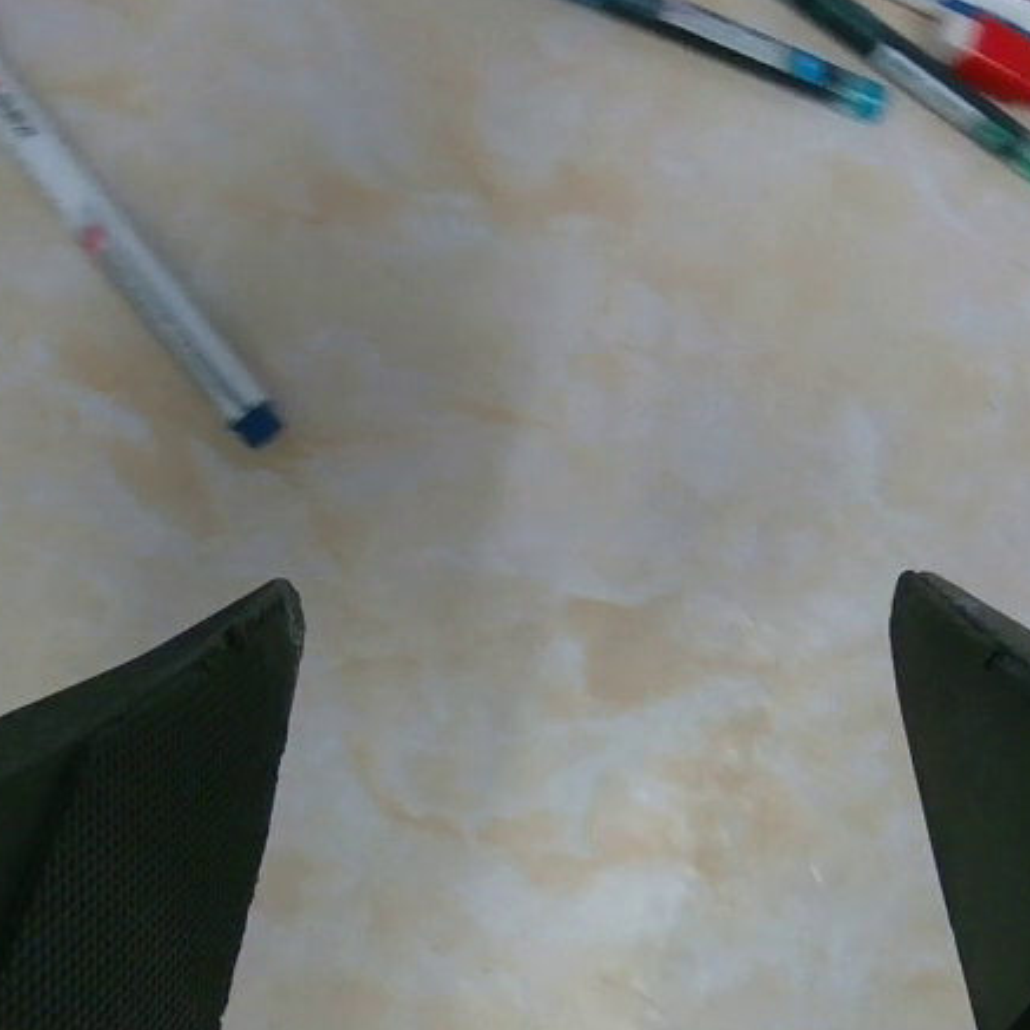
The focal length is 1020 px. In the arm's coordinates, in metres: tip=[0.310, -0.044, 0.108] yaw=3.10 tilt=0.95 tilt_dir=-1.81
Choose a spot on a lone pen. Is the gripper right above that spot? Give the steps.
Lone pen: at (74, 199)
Where the gripper would land: (502, 569)
Gap right in the picture ≈ -0.091 m
Gap up in the picture ≈ 0.077 m
Picture right, in the arm's axes = (cos(yaw), sin(yaw)) = (cos(3.10), sin(3.10)) = (-0.999, 0.042)
Picture up, in the arm's axes = (-sin(yaw), cos(yaw)) = (-0.042, -0.999)
Move = gap right × picture right + gap up × picture up = -0.091 × (-0.999, 0.042) + 0.077 × (-0.042, -0.999) = (0.088, -0.081) m
New position = tip + move = (0.310, -0.044) + (0.088, -0.081) = (0.398, -0.125) m
Distance to move = √(0.088² + (-0.081)²) = 0.120 m
Lined up (within 0.02 m)? 0.120 ≥ 0.02, so no
